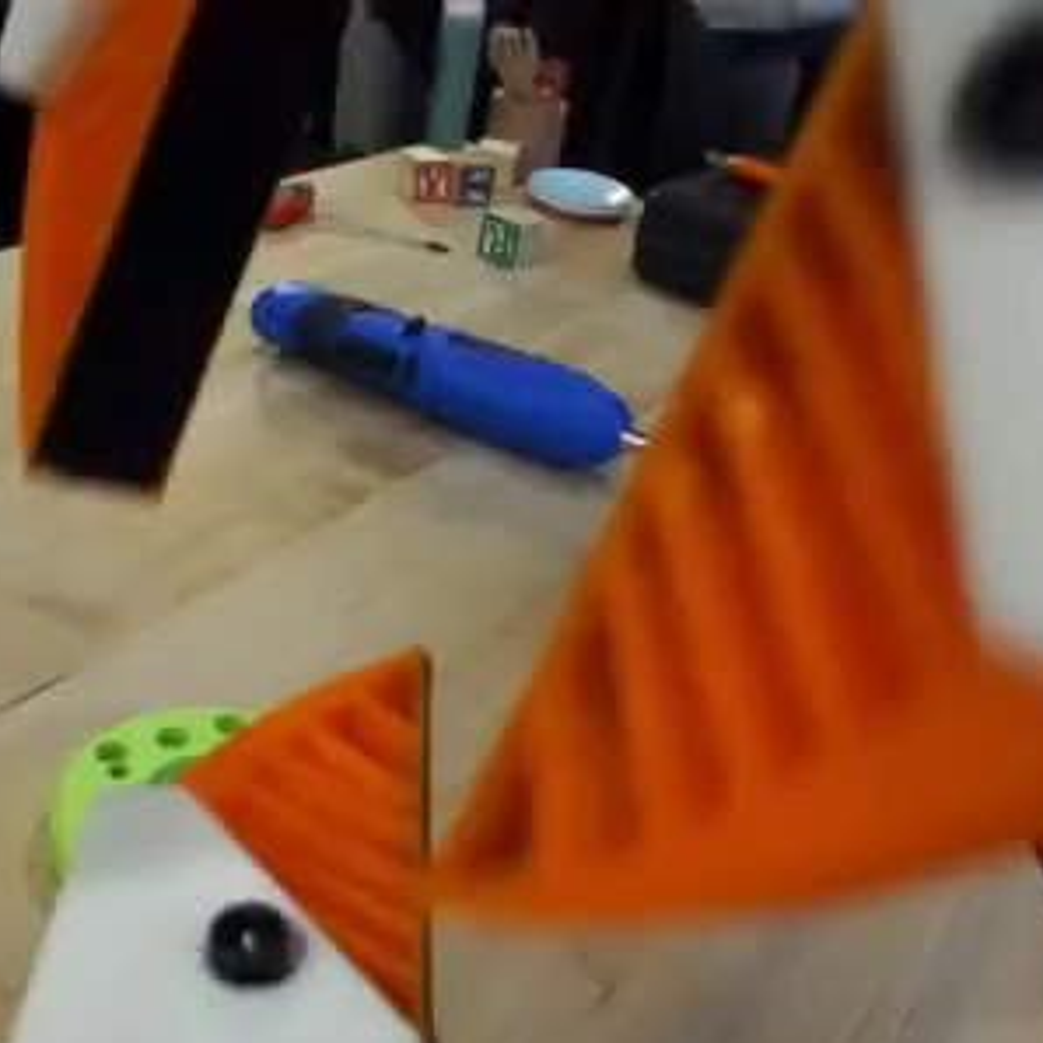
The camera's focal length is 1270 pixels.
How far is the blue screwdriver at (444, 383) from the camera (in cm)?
61.4
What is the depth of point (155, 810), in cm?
14.9
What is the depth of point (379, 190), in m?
0.937
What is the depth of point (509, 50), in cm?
93.2
